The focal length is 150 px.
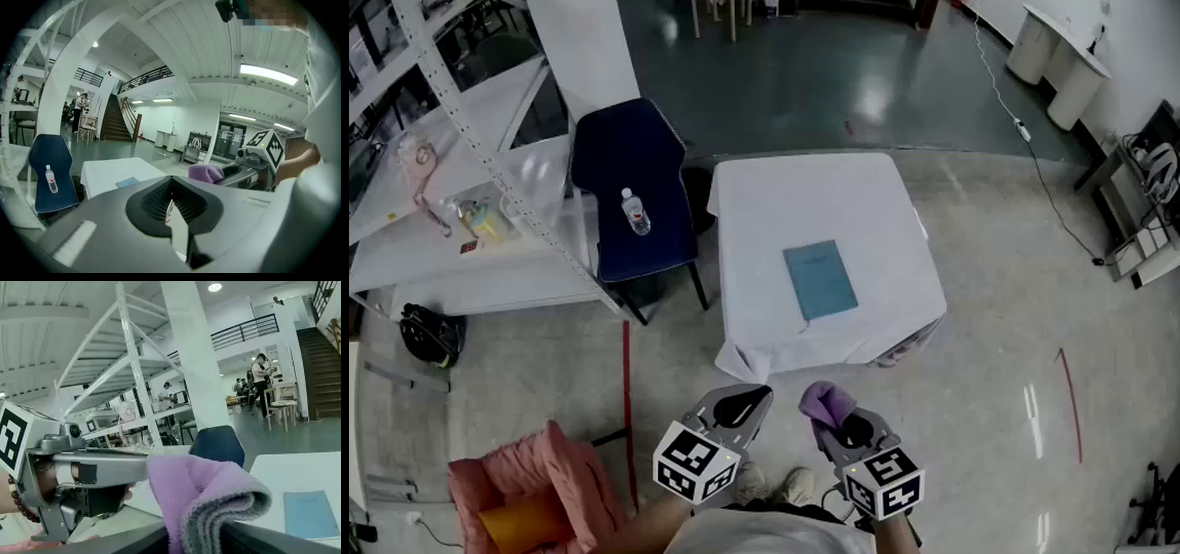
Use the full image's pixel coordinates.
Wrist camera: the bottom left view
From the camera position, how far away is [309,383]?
200.8 cm

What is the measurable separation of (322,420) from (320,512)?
261.7cm

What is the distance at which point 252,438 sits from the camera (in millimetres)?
2282

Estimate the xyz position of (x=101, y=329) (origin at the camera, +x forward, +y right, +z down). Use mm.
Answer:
(1213, -582, -731)

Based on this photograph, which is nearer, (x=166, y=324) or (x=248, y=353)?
(x=166, y=324)

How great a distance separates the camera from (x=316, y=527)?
0.235m

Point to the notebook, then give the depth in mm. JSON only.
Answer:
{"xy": [310, 514], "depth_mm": 284}

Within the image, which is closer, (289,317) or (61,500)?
(61,500)

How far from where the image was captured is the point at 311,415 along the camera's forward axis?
2.027m

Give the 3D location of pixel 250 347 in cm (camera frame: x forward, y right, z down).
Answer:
(543.7, 302.9, -287.7)

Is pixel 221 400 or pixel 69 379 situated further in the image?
pixel 69 379

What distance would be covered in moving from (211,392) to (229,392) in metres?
5.415

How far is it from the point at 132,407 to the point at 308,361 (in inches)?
110.60

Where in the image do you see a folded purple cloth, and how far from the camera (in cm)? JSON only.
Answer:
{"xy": [195, 524], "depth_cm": 7.2}

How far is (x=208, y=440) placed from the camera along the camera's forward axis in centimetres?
116.9

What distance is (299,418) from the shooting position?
2.326 meters

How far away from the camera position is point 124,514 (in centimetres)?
164.6

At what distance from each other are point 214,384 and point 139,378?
621 mm

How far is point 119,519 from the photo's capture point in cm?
157.5
